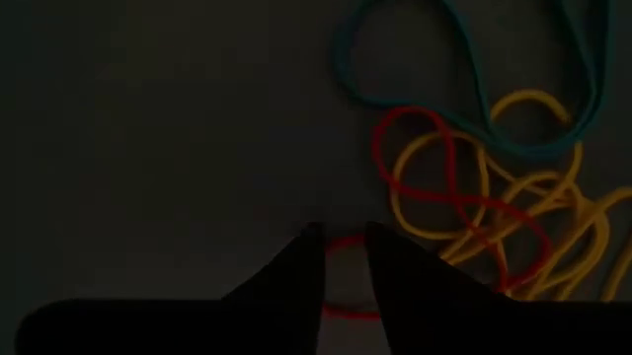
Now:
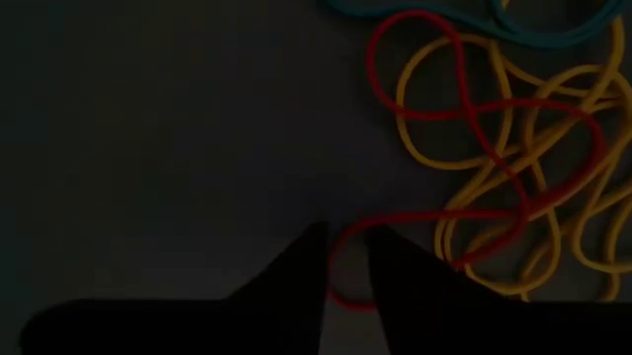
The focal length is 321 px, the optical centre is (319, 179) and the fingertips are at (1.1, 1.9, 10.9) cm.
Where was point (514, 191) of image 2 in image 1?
[490, 261]
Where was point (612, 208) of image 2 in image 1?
[555, 288]
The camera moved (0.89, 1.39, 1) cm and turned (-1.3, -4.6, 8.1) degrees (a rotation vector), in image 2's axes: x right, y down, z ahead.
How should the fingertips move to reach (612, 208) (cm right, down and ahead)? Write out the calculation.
Same point in image 1: (555, 288)
Lens distortion: small
Without the rotation = (555, 288) rotated by (1.3, 4.6, -8.1) degrees = (609, 249)
Disparity in y = 249 − 208 = 41 px
Pixels from centre = 249 − 179 = 70 px
Depth = (focal length × move down − pixels from centre × move ahead) ÷ disparity = (321 × 1.39 − 70 × 1) ÷ 41 = (446.19 − 70) ÷ 41 = 376.19 ÷ 41 = 9.2 cm
Right of the camera = (x − centre x) × depth ÷ focal length = (612 − 319) × 9.2 ÷ 321 = 8.4 cm
Down from the camera = (y − centre y) × depth ÷ focal length = (208 − 179) × 9.2 ÷ 321 = 0.8 cm
From the fingertips = (right, down, depth) − fingertips = (8.4, 0.8, 9.2) − (1.1, 1.9, 10.9) = (7.3, -1.1, -1.7) cm
Would closing now pinch that exact spot? no
